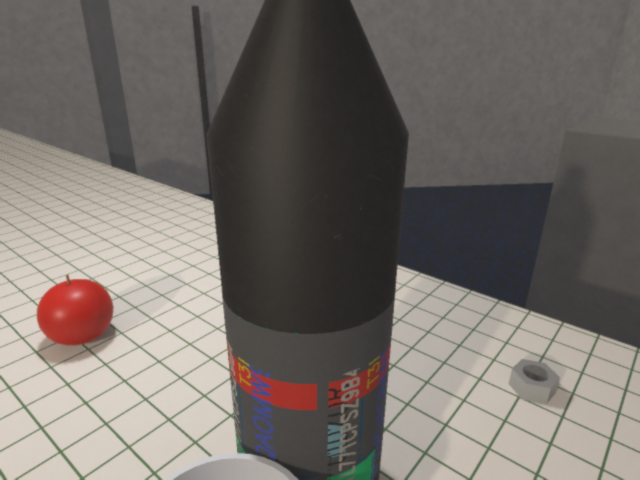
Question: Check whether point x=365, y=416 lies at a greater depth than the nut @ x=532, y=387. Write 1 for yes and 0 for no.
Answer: 0

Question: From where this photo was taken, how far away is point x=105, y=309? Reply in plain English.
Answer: Somewhere near 423 mm.

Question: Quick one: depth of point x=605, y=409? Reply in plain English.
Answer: It's roughly 360 mm from the lens.

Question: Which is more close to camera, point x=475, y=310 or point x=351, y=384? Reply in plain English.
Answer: Point x=351, y=384, I think.

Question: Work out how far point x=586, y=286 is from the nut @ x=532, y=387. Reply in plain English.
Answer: ~1251 mm

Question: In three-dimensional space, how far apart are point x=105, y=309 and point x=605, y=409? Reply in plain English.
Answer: Approximately 440 mm.

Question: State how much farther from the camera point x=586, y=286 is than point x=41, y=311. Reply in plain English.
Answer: About 1016 mm.

